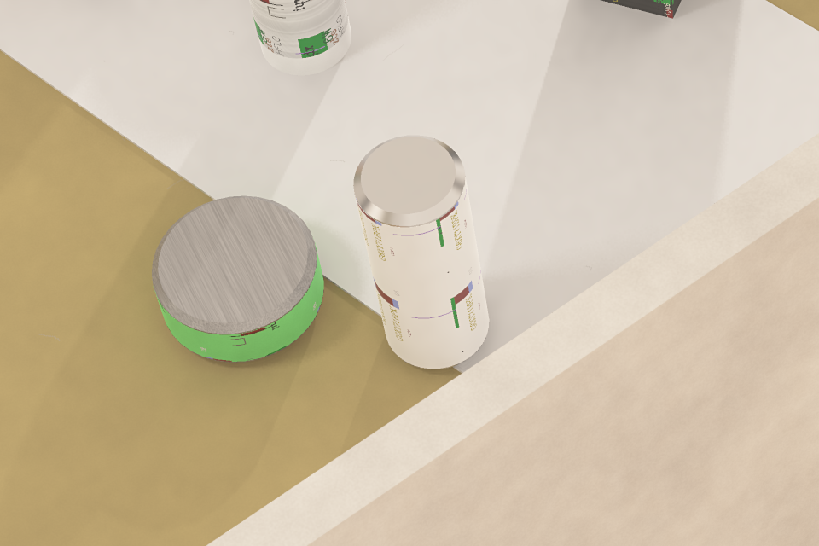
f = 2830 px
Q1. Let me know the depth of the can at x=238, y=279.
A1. The can at x=238, y=279 is at a depth of 143 centimetres.

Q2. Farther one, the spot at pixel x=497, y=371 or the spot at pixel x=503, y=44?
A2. For the spot at pixel x=497, y=371 versus the spot at pixel x=503, y=44, the deeper object is the spot at pixel x=503, y=44.

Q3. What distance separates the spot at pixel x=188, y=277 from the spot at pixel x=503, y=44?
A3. The actual distance between the spot at pixel x=188, y=277 and the spot at pixel x=503, y=44 is close to 23 centimetres.

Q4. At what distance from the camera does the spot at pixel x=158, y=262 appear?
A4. The camera sees the spot at pixel x=158, y=262 at a depth of 144 centimetres.

